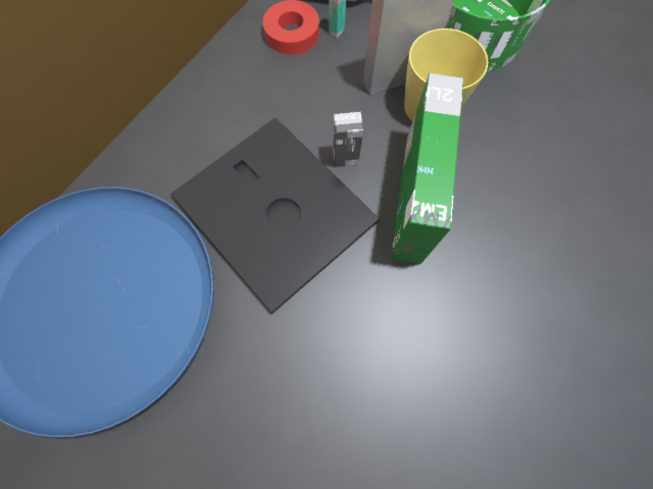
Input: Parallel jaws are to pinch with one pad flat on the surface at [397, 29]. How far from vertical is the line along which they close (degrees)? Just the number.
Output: 90
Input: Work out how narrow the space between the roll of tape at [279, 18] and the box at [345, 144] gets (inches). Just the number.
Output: 5.9
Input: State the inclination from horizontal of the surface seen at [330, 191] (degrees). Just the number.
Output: 0
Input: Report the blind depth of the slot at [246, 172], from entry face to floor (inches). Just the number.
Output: 0.3
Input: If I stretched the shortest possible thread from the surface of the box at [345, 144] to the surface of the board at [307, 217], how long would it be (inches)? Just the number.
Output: 0.4
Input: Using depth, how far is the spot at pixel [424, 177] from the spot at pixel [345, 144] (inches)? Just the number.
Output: 4.3
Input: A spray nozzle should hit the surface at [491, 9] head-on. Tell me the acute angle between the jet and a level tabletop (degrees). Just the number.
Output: 90
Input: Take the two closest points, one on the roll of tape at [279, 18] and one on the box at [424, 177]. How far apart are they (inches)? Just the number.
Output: 6.9
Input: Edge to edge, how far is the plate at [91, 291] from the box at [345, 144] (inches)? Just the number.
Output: 6.4
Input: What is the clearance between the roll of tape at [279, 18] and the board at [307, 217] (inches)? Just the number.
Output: 4.0
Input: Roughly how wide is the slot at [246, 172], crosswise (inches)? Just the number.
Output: 0.5
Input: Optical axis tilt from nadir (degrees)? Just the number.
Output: 19
